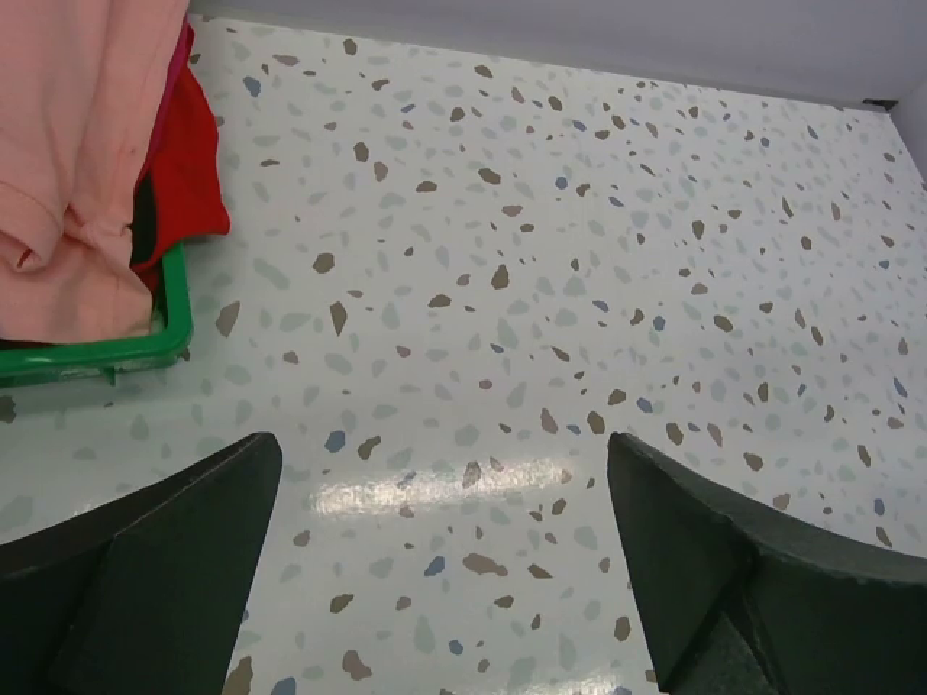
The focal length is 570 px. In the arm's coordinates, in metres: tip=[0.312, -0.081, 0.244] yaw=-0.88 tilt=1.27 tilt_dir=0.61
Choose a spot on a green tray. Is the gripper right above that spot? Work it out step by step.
Green tray: at (52, 362)
Where the gripper would land: (354, 538)
Offset right in the picture ≈ -0.165 m
Offset up in the picture ≈ 0.072 m
Picture right, in the arm's axes = (cos(yaw), sin(yaw)) = (cos(-0.88), sin(-0.88)) = (0.637, -0.771)
Picture up, in the arm's axes = (-sin(yaw), cos(yaw)) = (0.771, 0.637)
Move = offset right * picture right + offset up * picture up = -0.165 * (0.637, -0.771) + 0.072 * (0.771, 0.637) = (-0.050, 0.173) m
Goal = tip + move = (0.312, -0.081) + (-0.050, 0.173) = (0.262, 0.092) m
Length of the move = sqrt((-0.050)^2 + 0.173^2) = 0.180 m
Lined up (within 0.02 m)? 0.180 >= 0.02, so no
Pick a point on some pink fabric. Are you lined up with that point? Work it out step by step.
Pink fabric: at (84, 61)
Where the gripper would land: (354, 538)
Offset right in the picture ≈ -0.172 m
Offset up in the picture ≈ 0.221 m
Picture right, in the arm's axes = (cos(yaw), sin(yaw)) = (cos(-0.88), sin(-0.88)) = (0.637, -0.771)
Picture up, in the arm's axes = (-sin(yaw), cos(yaw)) = (0.771, 0.637)
Move = offset right * picture right + offset up * picture up = -0.172 * (0.637, -0.771) + 0.221 * (0.771, 0.637) = (0.061, 0.273) m
Goal = tip + move = (0.312, -0.081) + (0.061, 0.273) = (0.373, 0.192) m
Length of the move = sqrt(0.061^2 + 0.273^2) = 0.280 m
Lined up (within 0.02 m)? 0.280 >= 0.02, so no
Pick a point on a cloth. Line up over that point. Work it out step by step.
Cloth: at (178, 199)
Where the gripper would land: (354, 538)
Offset right in the picture ≈ -0.126 m
Offset up in the picture ≈ 0.181 m
Picture right, in the arm's axes = (cos(yaw), sin(yaw)) = (cos(-0.88), sin(-0.88)) = (0.637, -0.771)
Picture up, in the arm's axes = (-sin(yaw), cos(yaw)) = (0.771, 0.637)
Move = offset right * picture right + offset up * picture up = -0.126 * (0.637, -0.771) + 0.181 * (0.771, 0.637) = (0.059, 0.212) m
Goal = tip + move = (0.312, -0.081) + (0.059, 0.212) = (0.371, 0.131) m
Length of the move = sqrt(0.059^2 + 0.212^2) = 0.220 m
Lined up already (within 0.02 m)? 0.220 >= 0.02, so no
